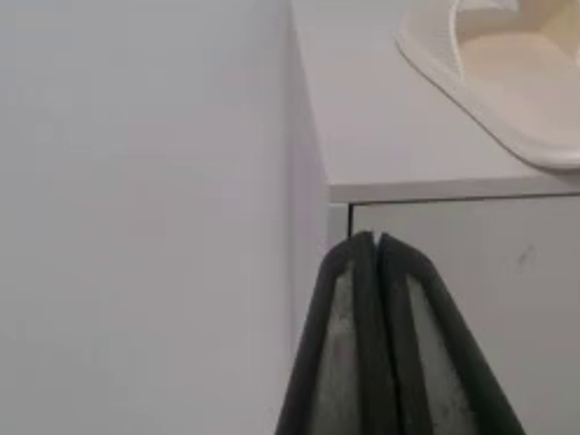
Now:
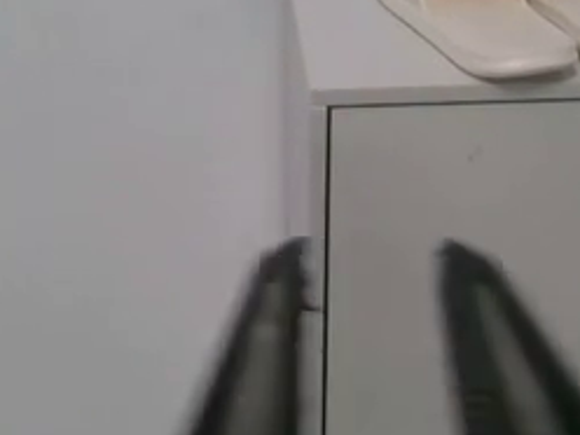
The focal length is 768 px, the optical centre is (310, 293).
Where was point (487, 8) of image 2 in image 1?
[539, 71]
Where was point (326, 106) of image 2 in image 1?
[346, 203]
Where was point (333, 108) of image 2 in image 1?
[355, 205]
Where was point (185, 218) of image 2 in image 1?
[179, 280]
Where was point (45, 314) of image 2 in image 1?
[24, 381]
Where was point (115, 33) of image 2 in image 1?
[98, 80]
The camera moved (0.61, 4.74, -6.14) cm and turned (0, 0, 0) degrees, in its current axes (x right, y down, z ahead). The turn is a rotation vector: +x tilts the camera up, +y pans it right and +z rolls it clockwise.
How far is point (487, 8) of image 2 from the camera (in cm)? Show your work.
Match in image 1: (539, 71)
Lens distortion: small
Without the rotation = (539, 71) rotated by (0, 0, 0) degrees = (539, 71)
Shift in y = 71 - 8 = 63 px
Pixels from centre = 71 - 293 = -222 px
Depth = (focal length · move down - pixels from centre · move ahead) / shift = (768 · 4.74 - (-222) · (-6.14)) / 63 = (3640.32 - 1363.08) / 63 = 2277.24 / 63 = 36.1 cm
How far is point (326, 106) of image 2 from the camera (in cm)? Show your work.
Match in image 1: (346, 203)
Lens distortion: small
Without the rotation = (346, 203) rotated by (0, 0, 0) degrees = (346, 203)
Shift in y = 203 - 106 = 97 px
Pixels from centre = 203 - 293 = -90 px
Depth = (focal length · move down - pixels from centre · move ahead) / shift = (768 · 4.74 - (-90) · (-6.14)) / 97 = (3640.32 - 552.6) / 97 = 3087.72 / 97 = 31.8 cm
